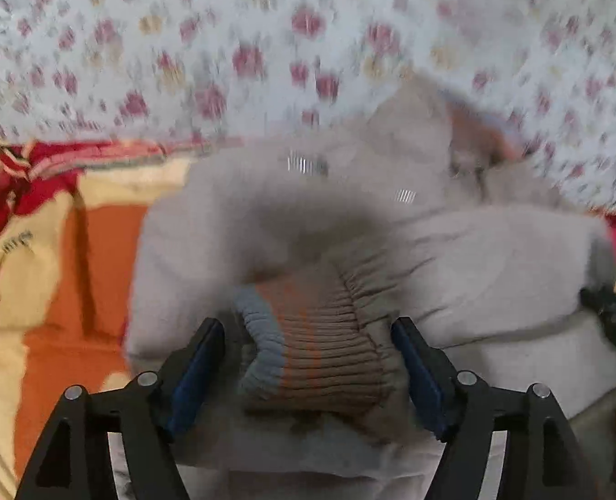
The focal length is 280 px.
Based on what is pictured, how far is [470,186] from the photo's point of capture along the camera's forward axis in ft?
0.735

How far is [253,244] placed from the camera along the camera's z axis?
0.143m

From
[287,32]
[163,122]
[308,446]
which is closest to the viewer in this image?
[308,446]

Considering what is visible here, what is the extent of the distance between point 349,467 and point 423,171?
19.8 cm

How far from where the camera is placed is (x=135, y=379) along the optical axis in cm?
6.9

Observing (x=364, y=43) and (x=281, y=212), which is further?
(x=364, y=43)

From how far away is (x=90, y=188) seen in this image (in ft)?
0.626

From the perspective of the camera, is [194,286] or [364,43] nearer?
[194,286]

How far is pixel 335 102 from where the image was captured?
0.205 meters

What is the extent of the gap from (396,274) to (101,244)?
0.191 m

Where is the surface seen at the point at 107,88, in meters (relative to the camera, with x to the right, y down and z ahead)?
(-0.188, -0.151, 0.180)

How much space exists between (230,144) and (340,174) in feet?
0.346

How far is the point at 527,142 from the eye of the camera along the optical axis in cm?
21.2

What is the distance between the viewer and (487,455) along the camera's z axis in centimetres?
4.1

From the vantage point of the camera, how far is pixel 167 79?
185mm

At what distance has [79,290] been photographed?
13.2cm

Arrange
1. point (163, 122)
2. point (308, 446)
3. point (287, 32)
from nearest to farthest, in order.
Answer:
point (308, 446) < point (287, 32) < point (163, 122)

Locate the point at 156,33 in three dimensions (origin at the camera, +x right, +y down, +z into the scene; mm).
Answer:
(-132, -188, 162)

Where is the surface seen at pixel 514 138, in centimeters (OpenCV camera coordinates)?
(19.0, -10.2, 19.2)

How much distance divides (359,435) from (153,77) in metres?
0.285

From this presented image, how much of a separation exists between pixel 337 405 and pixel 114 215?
0.198 m

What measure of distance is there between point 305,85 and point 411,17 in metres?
0.119

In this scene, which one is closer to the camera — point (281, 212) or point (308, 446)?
point (308, 446)
